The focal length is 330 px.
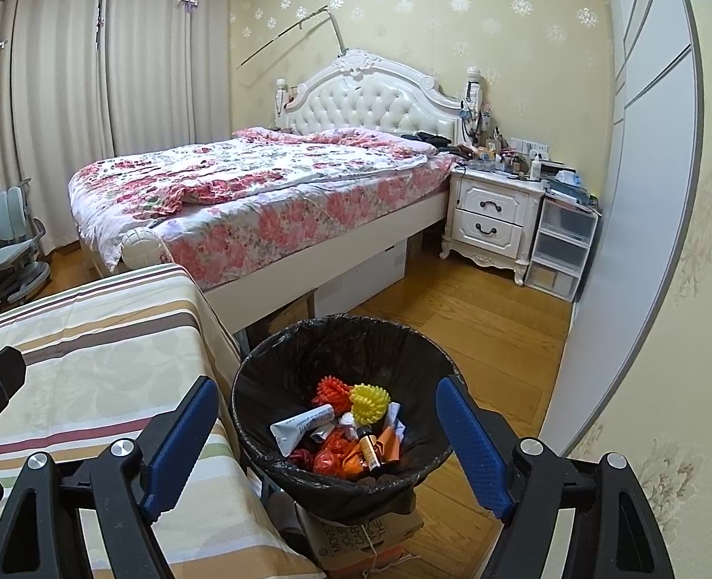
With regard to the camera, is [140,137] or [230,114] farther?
[230,114]

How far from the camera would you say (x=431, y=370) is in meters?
0.412

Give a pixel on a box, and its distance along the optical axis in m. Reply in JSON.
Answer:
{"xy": [365, 533], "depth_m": 0.414}

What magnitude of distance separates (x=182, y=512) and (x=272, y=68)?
344.5 centimetres

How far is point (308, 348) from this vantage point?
1.493 ft

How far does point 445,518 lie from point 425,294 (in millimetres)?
1083

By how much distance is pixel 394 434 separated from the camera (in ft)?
1.256

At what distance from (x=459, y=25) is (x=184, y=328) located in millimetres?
2374

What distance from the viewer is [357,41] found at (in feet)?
6.705

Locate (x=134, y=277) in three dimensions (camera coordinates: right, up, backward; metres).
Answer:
(-0.334, 0.019, -0.419)

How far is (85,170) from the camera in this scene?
53.48 inches

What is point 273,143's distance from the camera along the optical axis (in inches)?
81.23

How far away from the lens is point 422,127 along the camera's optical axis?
200.0cm

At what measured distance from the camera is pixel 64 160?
5.625 feet

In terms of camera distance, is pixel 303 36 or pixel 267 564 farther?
pixel 303 36

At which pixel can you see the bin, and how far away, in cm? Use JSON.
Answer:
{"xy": [274, 378], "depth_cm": 41.9}

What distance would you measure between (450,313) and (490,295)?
30.4cm

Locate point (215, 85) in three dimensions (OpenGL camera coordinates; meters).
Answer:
(-1.338, 2.028, -2.583)

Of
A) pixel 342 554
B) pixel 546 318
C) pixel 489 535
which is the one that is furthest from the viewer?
pixel 546 318
